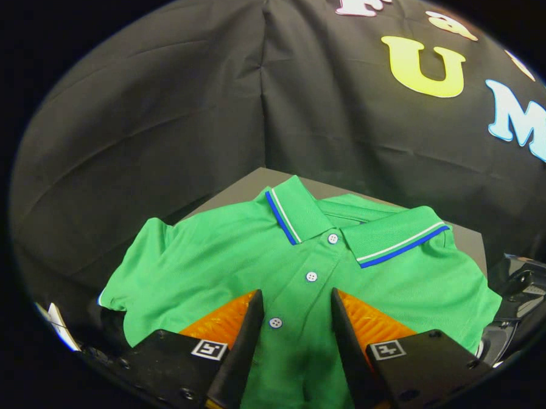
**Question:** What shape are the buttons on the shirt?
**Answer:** The buttons are round.

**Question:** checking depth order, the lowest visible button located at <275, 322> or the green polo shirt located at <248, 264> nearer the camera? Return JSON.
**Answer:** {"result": "lowest visible button"}

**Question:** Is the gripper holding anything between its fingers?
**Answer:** No, the fingers are apart and nothing is clearly gripped between them.

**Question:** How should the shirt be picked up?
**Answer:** Pinch the fabric gently, avoiding the buttons.

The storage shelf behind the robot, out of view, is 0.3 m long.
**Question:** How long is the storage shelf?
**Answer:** 0.3 m

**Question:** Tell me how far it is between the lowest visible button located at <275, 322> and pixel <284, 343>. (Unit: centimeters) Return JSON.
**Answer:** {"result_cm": 2.1}

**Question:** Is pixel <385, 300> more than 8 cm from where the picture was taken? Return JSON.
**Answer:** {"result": true}

